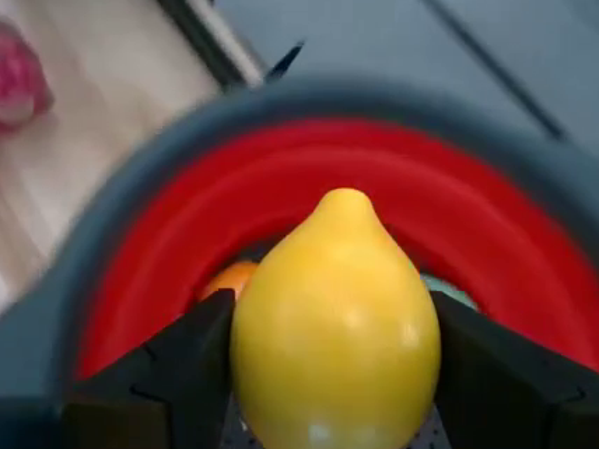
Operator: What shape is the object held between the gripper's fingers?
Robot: It is rounded, tapering to a blunt nub at the top.
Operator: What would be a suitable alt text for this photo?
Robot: A robot gripper holds a yellow lemon-like object over a red container with a grey rim.
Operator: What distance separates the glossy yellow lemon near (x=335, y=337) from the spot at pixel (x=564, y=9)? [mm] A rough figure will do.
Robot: 2432mm
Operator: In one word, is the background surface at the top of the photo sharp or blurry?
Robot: Blurry
